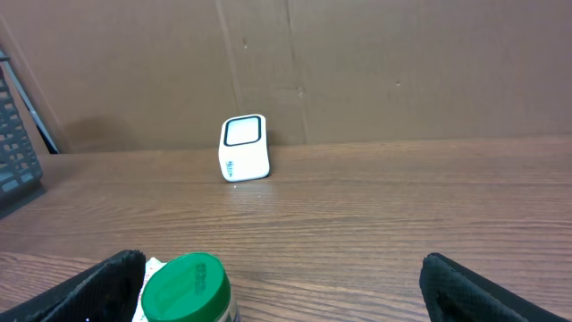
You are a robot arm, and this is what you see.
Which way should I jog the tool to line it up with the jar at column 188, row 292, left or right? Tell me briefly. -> Left, I think.
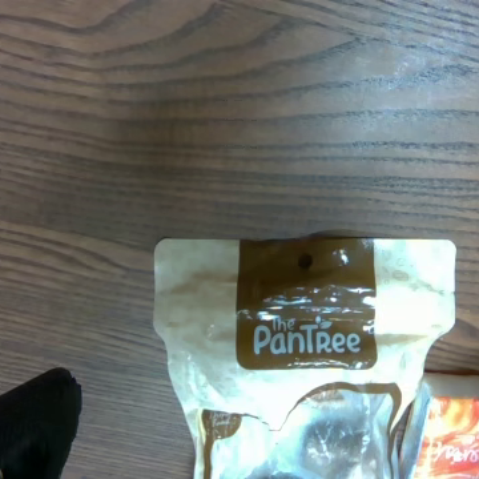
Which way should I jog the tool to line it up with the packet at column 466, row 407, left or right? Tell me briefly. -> Right, I think.
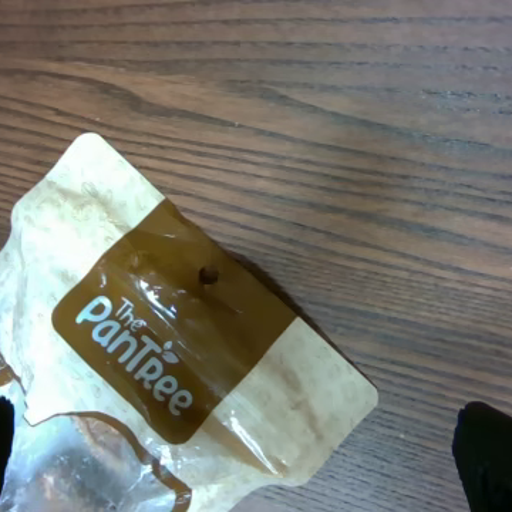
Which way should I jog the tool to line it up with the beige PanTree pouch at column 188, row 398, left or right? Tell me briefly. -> Left, I think.
